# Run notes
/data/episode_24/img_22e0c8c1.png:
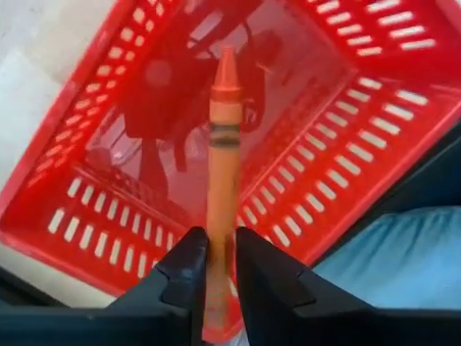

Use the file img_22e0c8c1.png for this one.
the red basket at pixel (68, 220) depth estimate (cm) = 14.3
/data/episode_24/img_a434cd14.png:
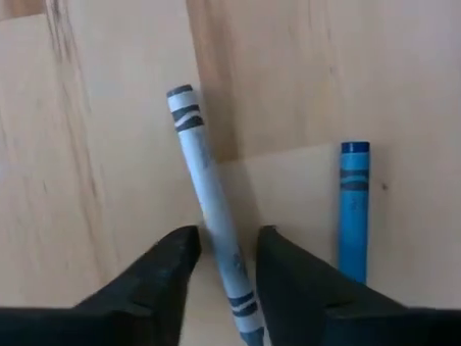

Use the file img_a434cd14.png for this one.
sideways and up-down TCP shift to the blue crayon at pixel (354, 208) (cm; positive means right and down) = (3.1, -2.2)
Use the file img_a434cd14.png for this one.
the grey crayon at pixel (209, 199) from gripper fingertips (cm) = 3.2
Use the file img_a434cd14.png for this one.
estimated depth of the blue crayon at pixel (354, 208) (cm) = 8.3
